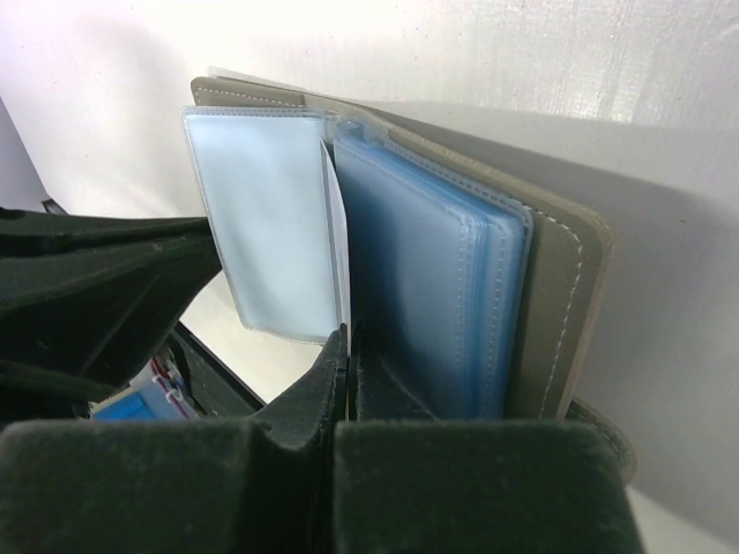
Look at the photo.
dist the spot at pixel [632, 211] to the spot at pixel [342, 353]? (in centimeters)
approx 7.3 centimeters
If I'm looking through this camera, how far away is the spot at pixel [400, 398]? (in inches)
It's roughly 3.5 inches from the lens.
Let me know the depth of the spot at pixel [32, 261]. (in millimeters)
Roughly 146 millimeters.
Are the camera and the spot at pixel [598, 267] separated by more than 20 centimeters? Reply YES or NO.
NO
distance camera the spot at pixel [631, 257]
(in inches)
Its depth is about 3.5 inches.
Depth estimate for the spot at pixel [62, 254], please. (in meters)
It's roughly 0.155 meters from the lens.
